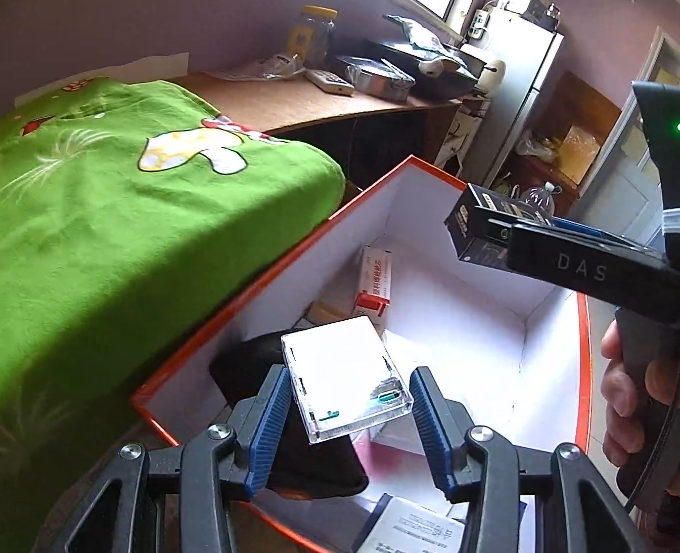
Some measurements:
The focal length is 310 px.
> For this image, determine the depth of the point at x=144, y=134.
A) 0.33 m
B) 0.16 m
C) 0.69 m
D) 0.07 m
B
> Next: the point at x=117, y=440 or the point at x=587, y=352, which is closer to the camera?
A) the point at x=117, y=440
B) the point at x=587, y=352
A
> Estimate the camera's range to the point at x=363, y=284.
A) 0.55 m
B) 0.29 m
B
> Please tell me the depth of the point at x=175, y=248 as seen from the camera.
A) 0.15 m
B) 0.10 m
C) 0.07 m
B
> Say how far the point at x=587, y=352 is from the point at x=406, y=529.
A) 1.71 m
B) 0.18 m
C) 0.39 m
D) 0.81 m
B
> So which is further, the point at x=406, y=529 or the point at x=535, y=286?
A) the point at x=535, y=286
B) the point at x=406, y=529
A
